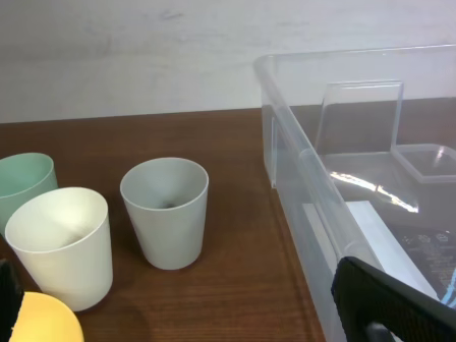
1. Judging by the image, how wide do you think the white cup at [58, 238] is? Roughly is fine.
roughly 66mm
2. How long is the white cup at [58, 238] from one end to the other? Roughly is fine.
Roughly 101mm.
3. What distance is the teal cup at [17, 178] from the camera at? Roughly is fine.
354mm.
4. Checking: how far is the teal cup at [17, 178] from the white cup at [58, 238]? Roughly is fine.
Estimated: 97mm.
